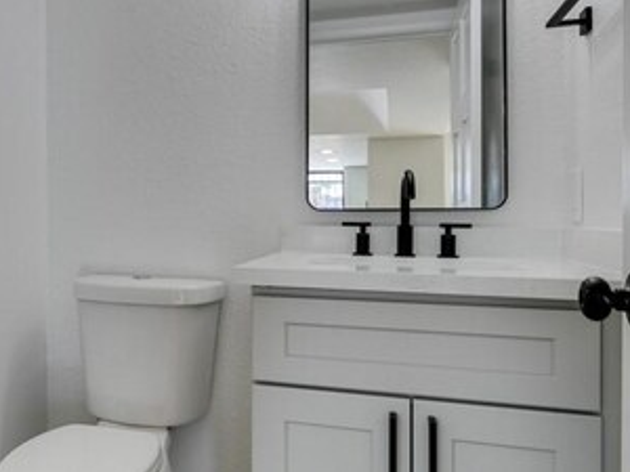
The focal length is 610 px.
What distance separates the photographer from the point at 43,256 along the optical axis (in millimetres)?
1881

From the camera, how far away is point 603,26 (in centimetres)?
141

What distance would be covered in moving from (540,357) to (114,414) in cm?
111

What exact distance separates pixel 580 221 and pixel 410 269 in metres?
0.49

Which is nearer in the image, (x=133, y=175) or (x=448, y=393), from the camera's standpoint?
(x=448, y=393)

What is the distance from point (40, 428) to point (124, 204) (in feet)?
2.62

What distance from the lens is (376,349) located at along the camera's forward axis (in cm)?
130

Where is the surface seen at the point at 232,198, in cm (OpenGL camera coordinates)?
(-26, 12, -184)

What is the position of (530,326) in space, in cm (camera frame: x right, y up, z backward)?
(38, -17, -126)

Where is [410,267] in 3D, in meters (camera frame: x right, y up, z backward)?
(0.20, -0.07, -1.44)

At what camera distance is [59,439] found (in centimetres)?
144

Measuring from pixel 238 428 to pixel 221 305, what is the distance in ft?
1.25

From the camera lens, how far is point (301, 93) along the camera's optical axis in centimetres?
181

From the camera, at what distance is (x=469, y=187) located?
1.77 m

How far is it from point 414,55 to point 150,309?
3.38 feet

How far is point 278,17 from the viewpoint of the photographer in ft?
5.93

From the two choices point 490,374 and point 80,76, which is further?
point 80,76

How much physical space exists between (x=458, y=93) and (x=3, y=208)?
53.0 inches

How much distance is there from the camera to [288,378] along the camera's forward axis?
4.33ft

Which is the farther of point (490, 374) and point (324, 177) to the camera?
point (324, 177)

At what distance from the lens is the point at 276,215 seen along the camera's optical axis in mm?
1828
